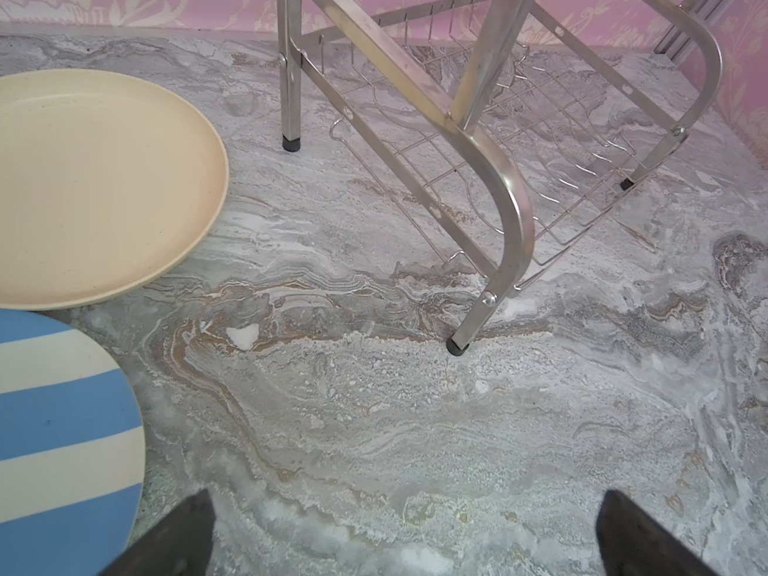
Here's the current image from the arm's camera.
Q1. For alignment with the yellow plate at pixel [50, 186], how should the TCP move sideways and vertically in the tool frame, in cm? Format: JSON Positive means right and down.
A1. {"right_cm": -25.6, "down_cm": -1.9}

Q2. Figure out whether the steel dish rack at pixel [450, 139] lies left or right of the hand. Format: JSON
A2. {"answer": "right"}

Q3. Please tell me how far I should go up or down in the end effector's frame to center on the steel dish rack. Measure in cm. Format: JSON Positive means down.
A3. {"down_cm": -5.8}

Q4. How far forward along the tool axis does the yellow plate at pixel [50, 186] sit relative to the gripper's fingertips, in cm? Format: JSON
A4. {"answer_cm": 23.2}

Q5. Along the direction of approach, how far does the steel dish rack lie ahead of the tips, in cm? Format: JSON
A5. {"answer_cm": 15.8}

